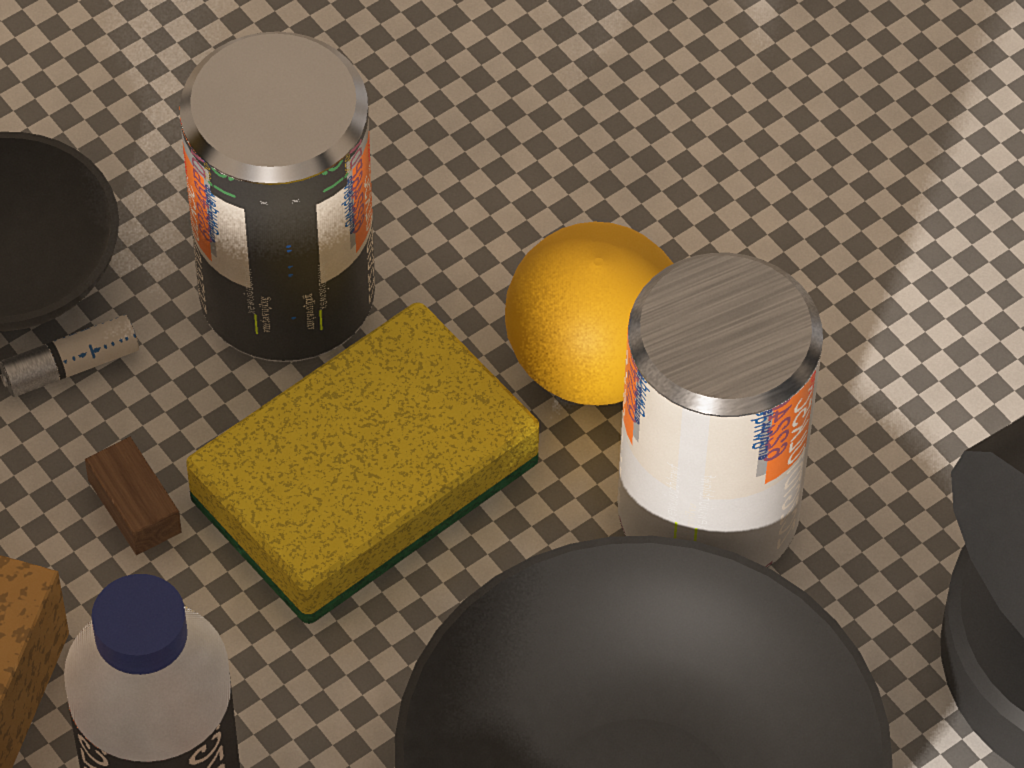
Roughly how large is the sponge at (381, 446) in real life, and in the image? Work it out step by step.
True size ≈ 11.2 cm
Edge pixels: (237, 549), (488, 371)
Size in pixels = √((488 − 237)² + (549 − 371)²) = 308 px
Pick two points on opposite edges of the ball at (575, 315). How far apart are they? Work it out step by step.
True size ≈ 6.4 cm
Edge pixels: (548, 390), (610, 223)
Size in pixels = √((610 − 548)² + (390 − 223)²) = 178 px
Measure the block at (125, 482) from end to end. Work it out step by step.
True size ≈ 4.0 cm
Edge pixels: (104, 450), (163, 541)
Size in pixels = √((163 − 104)² + (541 − 450)²) = 108 px
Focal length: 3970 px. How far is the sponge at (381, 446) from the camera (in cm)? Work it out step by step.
Distance = focal length × true size / size in pixels = 3970 × 11.2 / 308 = 144.4 cm
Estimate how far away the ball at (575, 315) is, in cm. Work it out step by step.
Distance = focal length × true size / size in pixels = 3970 × 6.4 / 178 = 142.7 cm
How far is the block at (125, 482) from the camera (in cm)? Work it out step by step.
Distance = focal length × true size / size in pixels = 3970 × 4.0 / 108 = 147.0 cm
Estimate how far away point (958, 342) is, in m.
1.480
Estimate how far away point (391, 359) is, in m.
1.442
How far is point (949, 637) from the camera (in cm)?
138.3
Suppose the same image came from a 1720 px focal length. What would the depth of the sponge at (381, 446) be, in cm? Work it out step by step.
Distance = focal length × true size / size in pixels = 1720 × 11.2 / 308 = 62.5 cm
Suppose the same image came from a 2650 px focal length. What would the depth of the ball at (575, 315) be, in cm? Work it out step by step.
Distance = focal length × true size / size in pixels = 2650 × 6.4 / 178 = 95.3 cm
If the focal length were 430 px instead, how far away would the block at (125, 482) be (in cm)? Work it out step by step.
Distance = focal length × true size / size in pixels = 430 × 4.0 / 108 = 15.9 cm
